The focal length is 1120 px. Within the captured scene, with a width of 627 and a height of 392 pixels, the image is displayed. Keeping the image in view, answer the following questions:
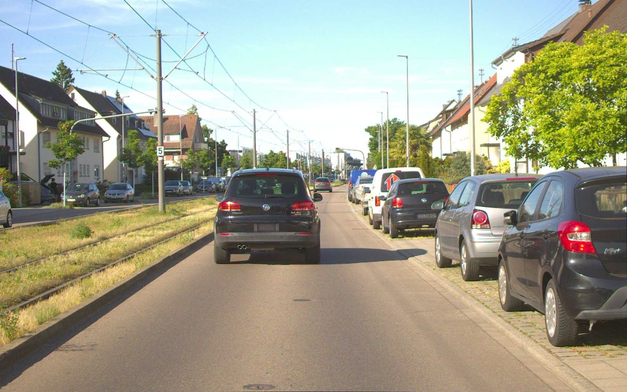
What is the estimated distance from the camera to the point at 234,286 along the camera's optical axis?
50.2ft

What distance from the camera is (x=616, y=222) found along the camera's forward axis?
9.11 metres

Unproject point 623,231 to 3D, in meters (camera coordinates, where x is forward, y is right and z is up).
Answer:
(9.09, 2.54, -0.32)

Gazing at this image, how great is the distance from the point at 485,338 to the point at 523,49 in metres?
59.4

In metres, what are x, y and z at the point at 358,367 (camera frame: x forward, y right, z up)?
(8.84, 0.37, -1.38)

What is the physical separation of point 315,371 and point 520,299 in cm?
381

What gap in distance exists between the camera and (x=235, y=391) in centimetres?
791

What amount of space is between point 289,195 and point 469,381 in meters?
10.3

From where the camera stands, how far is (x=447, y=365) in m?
8.98

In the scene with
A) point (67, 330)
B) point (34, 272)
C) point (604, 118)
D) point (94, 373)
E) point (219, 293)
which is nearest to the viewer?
point (94, 373)

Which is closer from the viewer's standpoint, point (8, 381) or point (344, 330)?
point (8, 381)

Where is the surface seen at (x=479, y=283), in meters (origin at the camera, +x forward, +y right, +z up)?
(15.16, 2.27, -1.22)

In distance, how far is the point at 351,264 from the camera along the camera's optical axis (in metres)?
19.0

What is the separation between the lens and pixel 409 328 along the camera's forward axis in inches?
440

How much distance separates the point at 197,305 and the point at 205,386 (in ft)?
16.4

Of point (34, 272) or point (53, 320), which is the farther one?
point (34, 272)

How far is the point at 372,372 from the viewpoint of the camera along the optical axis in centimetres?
872

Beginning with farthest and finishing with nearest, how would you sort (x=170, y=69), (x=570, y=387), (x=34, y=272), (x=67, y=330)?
(x=170, y=69) → (x=34, y=272) → (x=67, y=330) → (x=570, y=387)

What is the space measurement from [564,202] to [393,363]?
7.77ft

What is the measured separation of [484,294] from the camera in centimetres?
1379

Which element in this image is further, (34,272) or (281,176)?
(281,176)

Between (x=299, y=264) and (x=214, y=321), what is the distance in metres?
7.31

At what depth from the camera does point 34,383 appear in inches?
323
